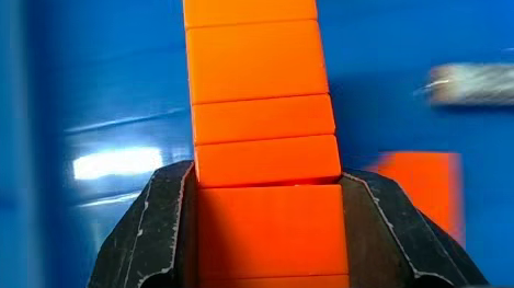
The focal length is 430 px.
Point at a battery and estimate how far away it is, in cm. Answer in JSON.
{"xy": [458, 83], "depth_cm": 13.8}
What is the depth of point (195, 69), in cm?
10.3
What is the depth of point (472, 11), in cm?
16.3
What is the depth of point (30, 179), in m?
0.15
